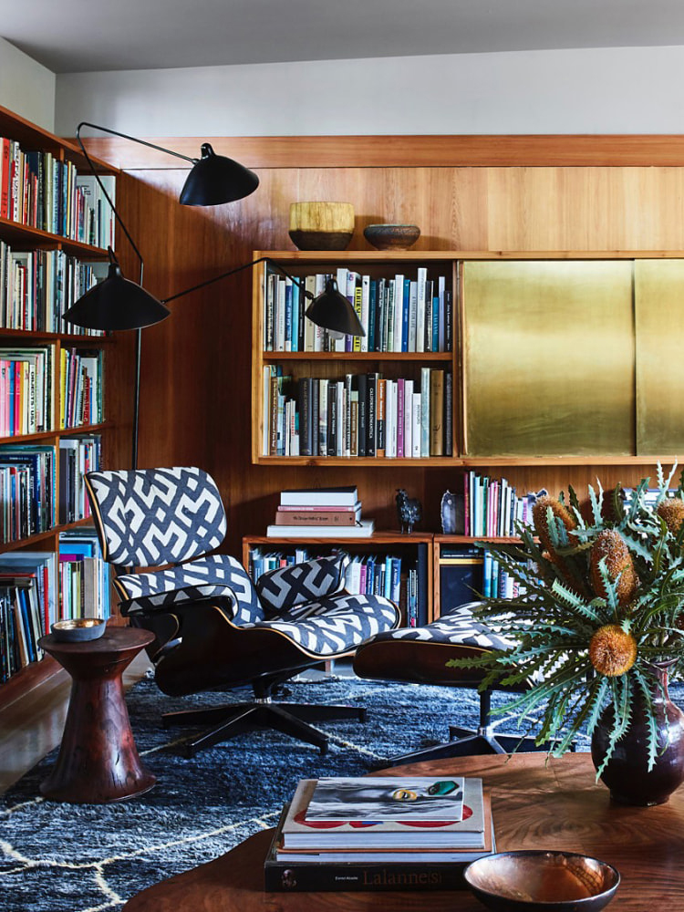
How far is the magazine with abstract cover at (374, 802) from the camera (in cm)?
151.7
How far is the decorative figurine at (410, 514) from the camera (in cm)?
437.5
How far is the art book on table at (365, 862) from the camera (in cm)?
135.9
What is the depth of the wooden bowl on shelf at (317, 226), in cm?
423.4
